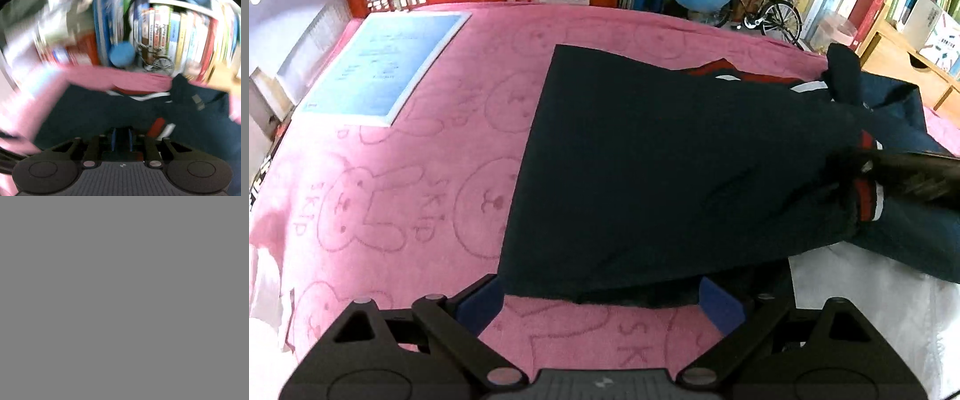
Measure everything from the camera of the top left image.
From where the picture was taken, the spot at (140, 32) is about 27 centimeters away.
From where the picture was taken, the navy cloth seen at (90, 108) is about 24 centimeters away.
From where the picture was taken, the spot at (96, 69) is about 35 centimeters away.
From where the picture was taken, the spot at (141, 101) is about 23 centimeters away.
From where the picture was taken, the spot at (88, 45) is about 31 centimeters away.
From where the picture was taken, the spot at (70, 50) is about 34 centimeters away.
